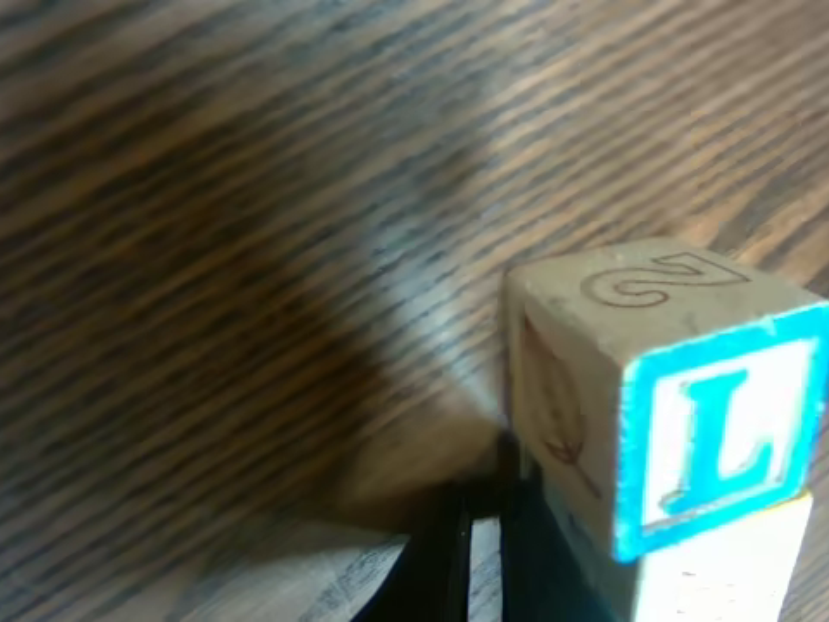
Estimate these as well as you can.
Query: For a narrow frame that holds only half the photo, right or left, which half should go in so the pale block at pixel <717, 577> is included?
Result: right
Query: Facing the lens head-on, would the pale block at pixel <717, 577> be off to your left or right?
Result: left
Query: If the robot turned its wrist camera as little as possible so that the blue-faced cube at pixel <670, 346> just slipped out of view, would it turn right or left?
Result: left
